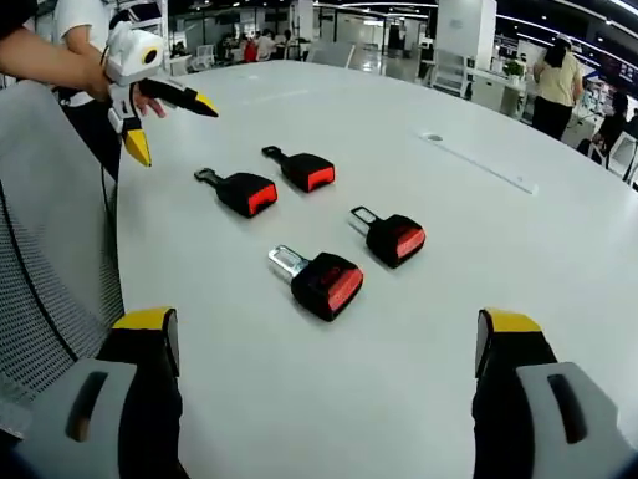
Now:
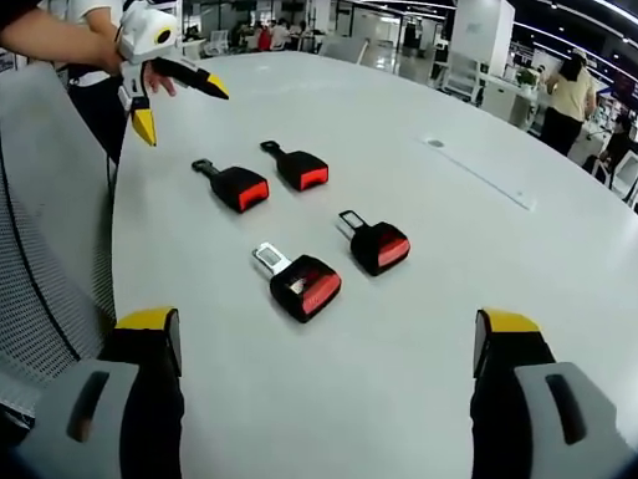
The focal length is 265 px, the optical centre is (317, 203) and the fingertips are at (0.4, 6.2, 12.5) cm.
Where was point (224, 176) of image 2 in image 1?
[229, 182]
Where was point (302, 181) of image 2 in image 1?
[310, 181]
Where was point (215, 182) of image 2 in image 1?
[221, 189]
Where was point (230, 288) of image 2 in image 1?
[248, 292]
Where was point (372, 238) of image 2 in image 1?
[387, 231]
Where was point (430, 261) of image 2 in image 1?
[445, 250]
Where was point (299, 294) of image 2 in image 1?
[323, 292]
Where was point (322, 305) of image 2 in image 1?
[347, 301]
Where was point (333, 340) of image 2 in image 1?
[358, 335]
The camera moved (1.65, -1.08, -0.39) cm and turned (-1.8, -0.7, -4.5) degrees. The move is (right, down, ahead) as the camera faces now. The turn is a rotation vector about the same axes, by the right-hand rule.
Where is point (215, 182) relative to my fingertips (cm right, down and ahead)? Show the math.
In image 1: (221, 189)
Lens distortion: too large to triangulate
Estimated depth ≈ 32.9 cm
Right of the camera ≈ -13.3 cm
Down from the camera ≈ -2.7 cm
From the fingertips = (right, down, depth) − fingertips = (-13.3, -2.7, 32.9) − (0.4, 6.2, 12.5) = (-13.7, -8.9, 20.4) cm
Between the fingers? no
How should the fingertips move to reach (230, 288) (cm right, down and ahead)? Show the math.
In image 1: (248, 292)
Lens distortion: too large to triangulate
Estimated depth ≈ 23.2 cm
Right of the camera ≈ -8.2 cm
Down from the camera ≈ 8.0 cm
From the fingertips = (right, down, depth) − fingertips = (-8.2, 8.0, 23.2) − (0.4, 6.2, 12.5) = (-8.6, 1.8, 10.7) cm
Between the fingers? no
